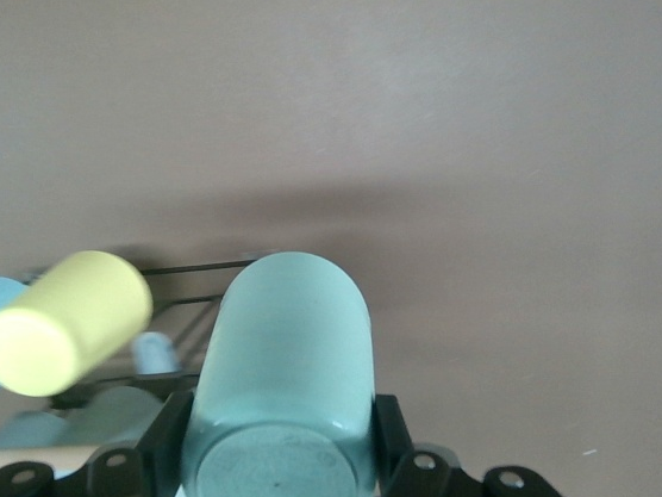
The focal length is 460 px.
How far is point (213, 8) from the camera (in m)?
0.36
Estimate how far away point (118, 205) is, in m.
0.40
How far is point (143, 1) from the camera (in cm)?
35.8
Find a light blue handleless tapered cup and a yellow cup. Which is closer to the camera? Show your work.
Light blue handleless tapered cup: at (279, 449), depth: about 12.6 cm
Yellow cup: at (91, 305), depth: about 28.5 cm
Compare the depths: 12.6 < 28.5
Closer: light blue handleless tapered cup
